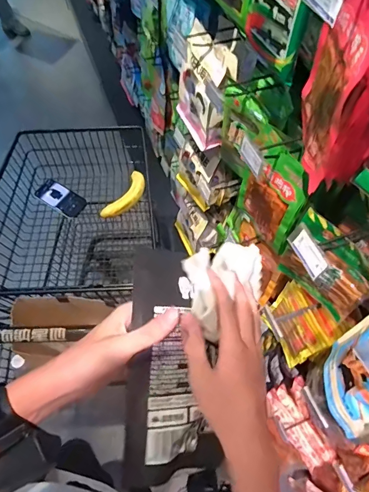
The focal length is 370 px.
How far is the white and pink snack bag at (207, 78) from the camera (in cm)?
91.8
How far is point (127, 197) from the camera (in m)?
1.063
